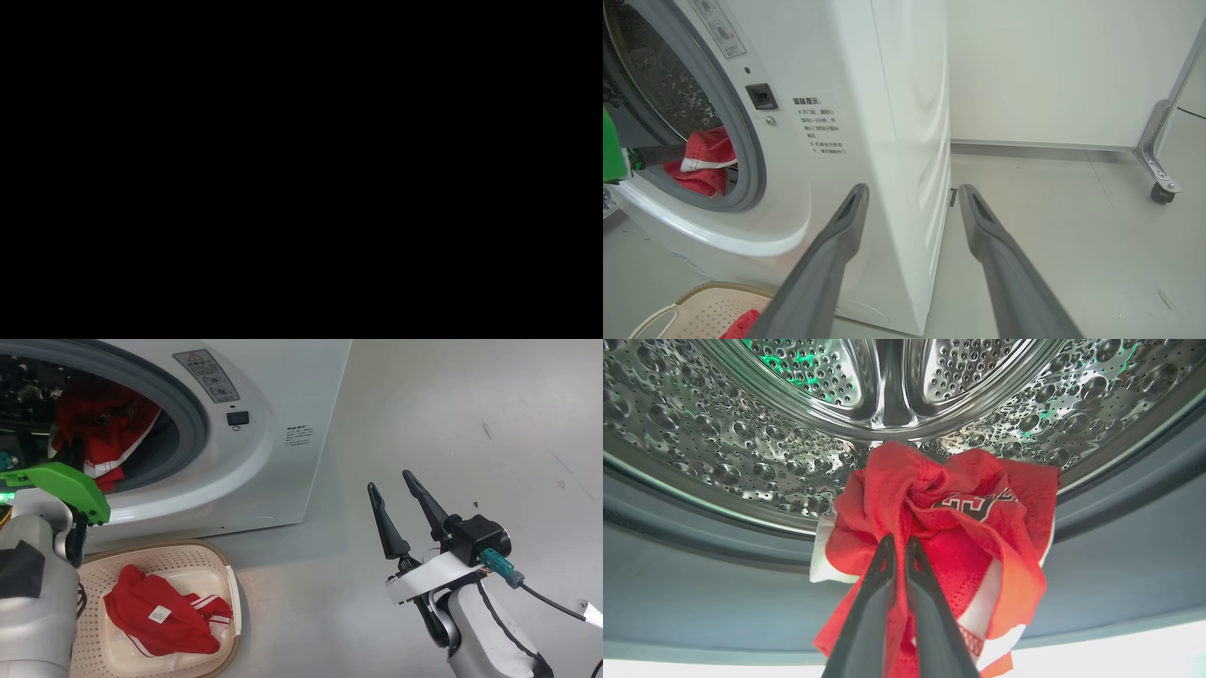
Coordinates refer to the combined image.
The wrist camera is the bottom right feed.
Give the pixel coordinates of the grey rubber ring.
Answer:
(721, 584)

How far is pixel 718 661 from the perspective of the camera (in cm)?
12.7

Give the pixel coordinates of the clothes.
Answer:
[966, 527]
